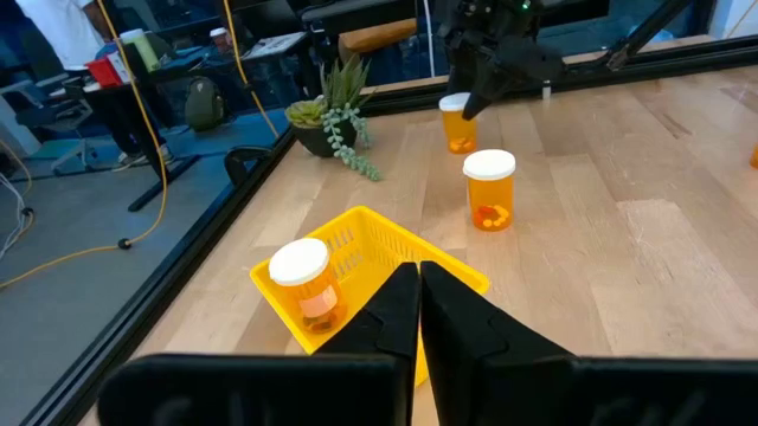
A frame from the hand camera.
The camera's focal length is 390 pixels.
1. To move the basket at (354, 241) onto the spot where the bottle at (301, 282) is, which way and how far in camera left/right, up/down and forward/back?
left: 0.03m, down: 0.02m, back: 0.08m
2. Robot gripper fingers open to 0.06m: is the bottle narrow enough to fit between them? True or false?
true
